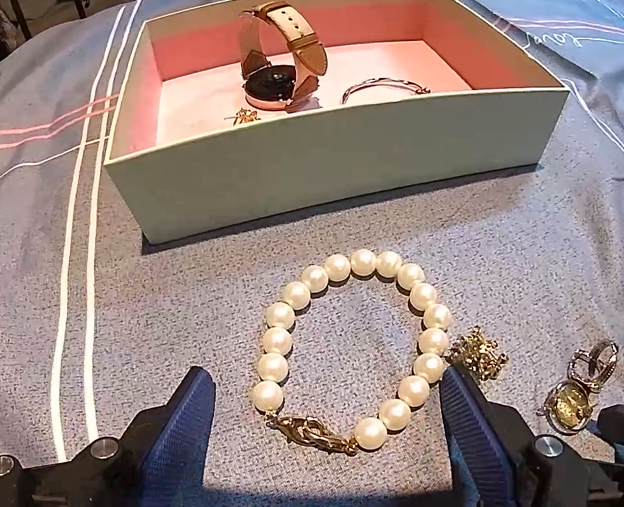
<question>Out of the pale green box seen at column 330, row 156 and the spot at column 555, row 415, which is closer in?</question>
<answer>the spot at column 555, row 415</answer>
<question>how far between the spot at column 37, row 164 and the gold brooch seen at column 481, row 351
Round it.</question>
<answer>0.26 meters</answer>
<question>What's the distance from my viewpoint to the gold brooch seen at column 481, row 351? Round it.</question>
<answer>0.12 meters</answer>
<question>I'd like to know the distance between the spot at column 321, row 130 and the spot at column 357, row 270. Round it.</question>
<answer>0.05 meters</answer>
